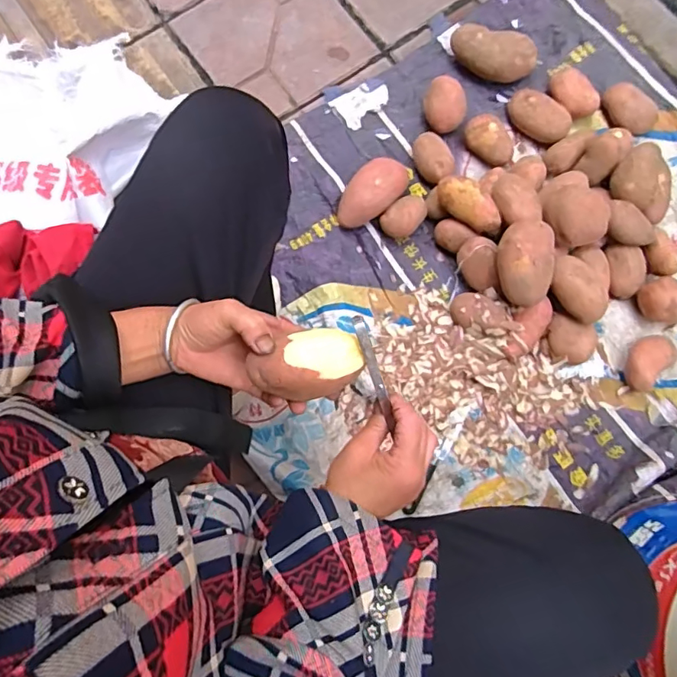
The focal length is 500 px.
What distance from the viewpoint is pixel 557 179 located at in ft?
2.64

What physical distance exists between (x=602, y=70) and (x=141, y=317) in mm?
958

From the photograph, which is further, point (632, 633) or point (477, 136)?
point (477, 136)

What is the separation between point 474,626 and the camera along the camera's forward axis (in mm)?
404

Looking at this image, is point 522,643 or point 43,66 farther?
point 43,66

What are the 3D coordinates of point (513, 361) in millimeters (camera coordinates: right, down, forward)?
(279, 37, 793)

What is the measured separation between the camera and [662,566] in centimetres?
54.7

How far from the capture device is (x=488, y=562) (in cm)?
42.6

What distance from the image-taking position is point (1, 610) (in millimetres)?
191

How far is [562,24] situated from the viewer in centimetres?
91.6

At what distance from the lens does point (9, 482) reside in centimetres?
22.2

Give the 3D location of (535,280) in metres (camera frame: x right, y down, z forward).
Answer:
(0.288, -0.084, 0.730)

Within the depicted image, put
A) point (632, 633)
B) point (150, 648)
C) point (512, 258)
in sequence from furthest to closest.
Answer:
point (512, 258) → point (632, 633) → point (150, 648)

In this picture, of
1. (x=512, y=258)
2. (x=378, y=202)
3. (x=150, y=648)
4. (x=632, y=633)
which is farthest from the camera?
(x=378, y=202)

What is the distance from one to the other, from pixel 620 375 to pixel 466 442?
0.28 meters

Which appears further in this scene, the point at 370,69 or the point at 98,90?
the point at 370,69

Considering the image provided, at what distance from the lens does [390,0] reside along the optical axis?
952 mm

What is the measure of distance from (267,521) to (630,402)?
2.088 ft

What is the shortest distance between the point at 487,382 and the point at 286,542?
49.8 centimetres

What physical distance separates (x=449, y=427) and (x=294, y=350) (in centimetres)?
43.8

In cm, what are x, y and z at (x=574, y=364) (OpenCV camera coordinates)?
(37.5, 4.2, 79.2)

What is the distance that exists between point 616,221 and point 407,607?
25.88 inches

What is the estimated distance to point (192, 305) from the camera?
437mm
